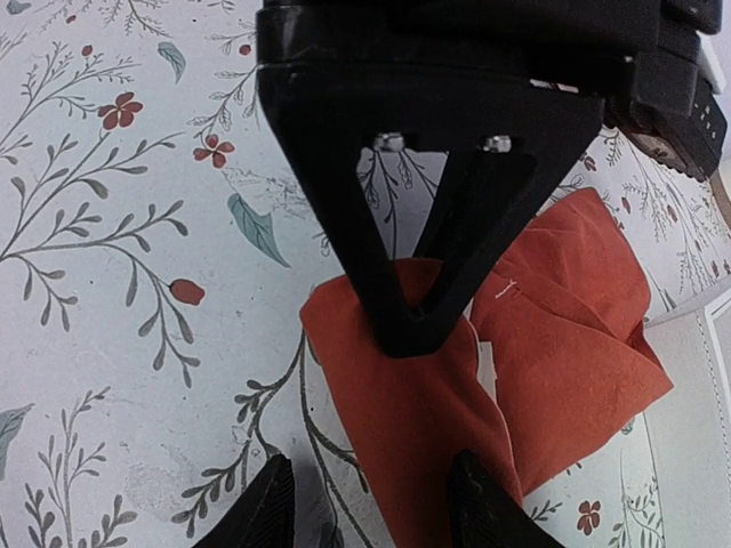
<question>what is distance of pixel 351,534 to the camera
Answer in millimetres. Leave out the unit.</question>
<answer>99</answer>
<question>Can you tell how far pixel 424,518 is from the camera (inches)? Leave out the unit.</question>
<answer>3.7</answer>
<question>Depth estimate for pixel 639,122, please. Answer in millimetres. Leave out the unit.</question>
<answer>86</answer>
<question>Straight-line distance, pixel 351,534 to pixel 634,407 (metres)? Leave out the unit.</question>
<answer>0.113</answer>
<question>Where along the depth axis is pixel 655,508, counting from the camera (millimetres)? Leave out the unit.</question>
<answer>136</answer>
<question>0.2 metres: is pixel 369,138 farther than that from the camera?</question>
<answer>No.</answer>
